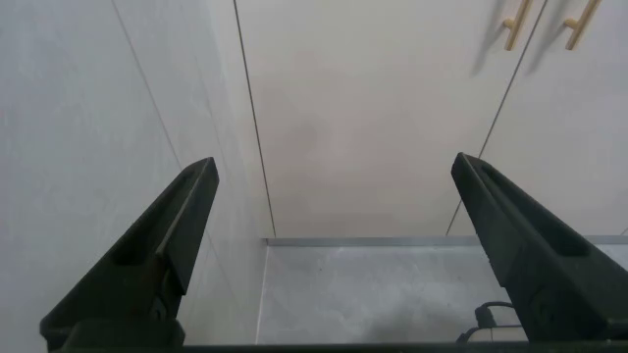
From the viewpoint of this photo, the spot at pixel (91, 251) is 0.215 m away.
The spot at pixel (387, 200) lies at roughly 0.661 m from the camera.
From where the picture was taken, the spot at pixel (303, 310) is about 0.739 m away.
